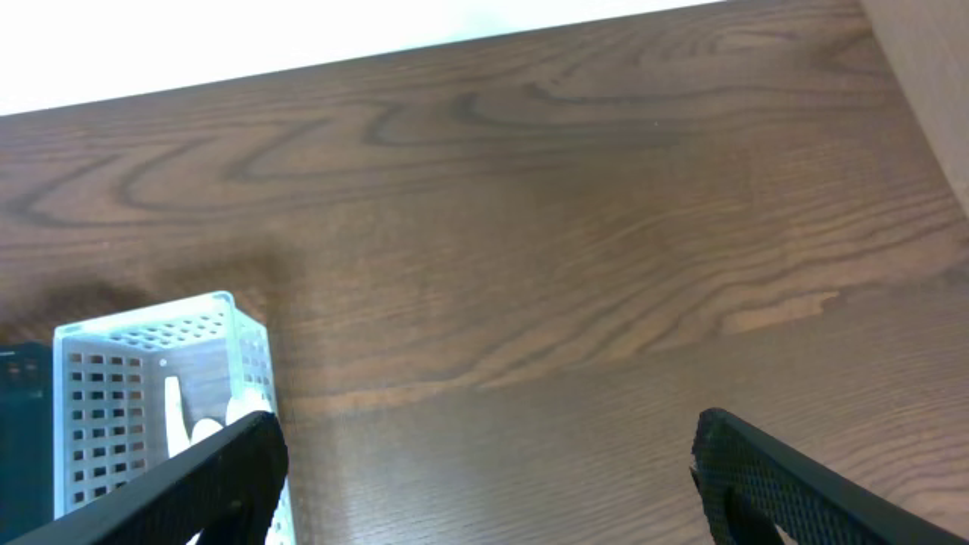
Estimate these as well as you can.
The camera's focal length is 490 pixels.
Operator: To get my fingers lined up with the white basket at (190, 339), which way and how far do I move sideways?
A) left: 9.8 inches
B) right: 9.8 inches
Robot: A) left: 9.8 inches
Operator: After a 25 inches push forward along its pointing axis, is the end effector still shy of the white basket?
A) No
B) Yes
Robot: A) No
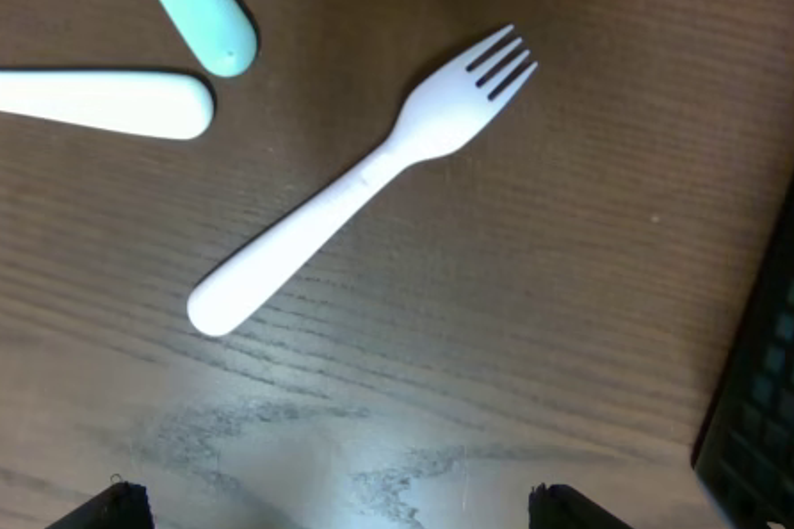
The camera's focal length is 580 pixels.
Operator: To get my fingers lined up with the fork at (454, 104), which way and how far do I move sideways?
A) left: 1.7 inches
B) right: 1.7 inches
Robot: B) right: 1.7 inches
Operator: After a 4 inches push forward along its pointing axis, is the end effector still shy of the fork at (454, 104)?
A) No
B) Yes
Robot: B) Yes
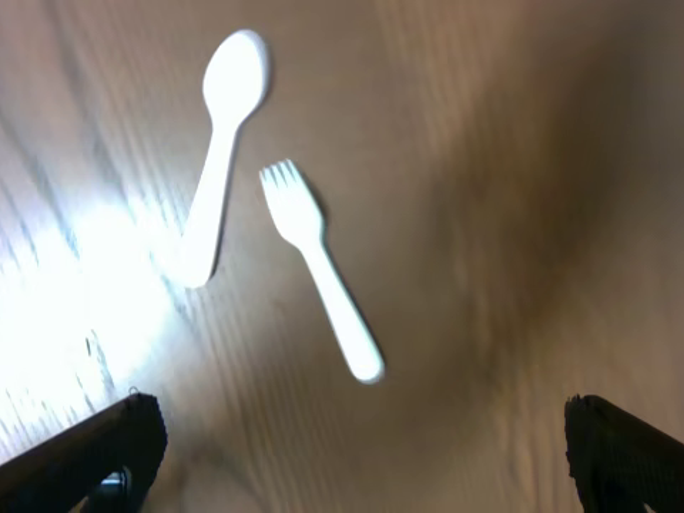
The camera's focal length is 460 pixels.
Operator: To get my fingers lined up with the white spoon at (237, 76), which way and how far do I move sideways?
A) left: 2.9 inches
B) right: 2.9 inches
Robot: A) left: 2.9 inches
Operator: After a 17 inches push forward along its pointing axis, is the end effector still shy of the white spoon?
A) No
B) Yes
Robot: A) No
